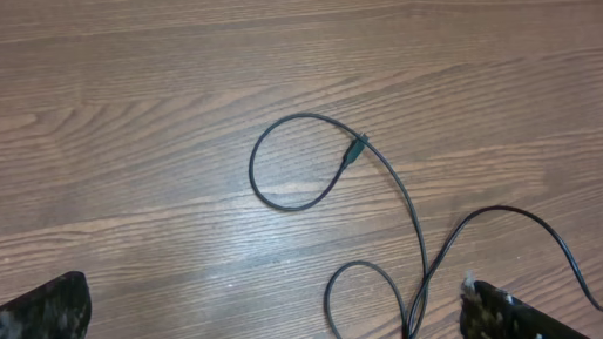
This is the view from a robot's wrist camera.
What is the depth value of pixel 411,262? Answer in cm. Number only.

44.7

What's the z-distance of pixel 407,262 from the camera? Answer in cm. Number only.

44.5

Depth estimate for pixel 377,286, please. Answer in cm. Number only.

43.0

In this picture, how far from the camera is pixel 185,117? Answer in cm. Number only.

42.5

What's the depth to pixel 97,184? Answer in cm. Number only.

38.5

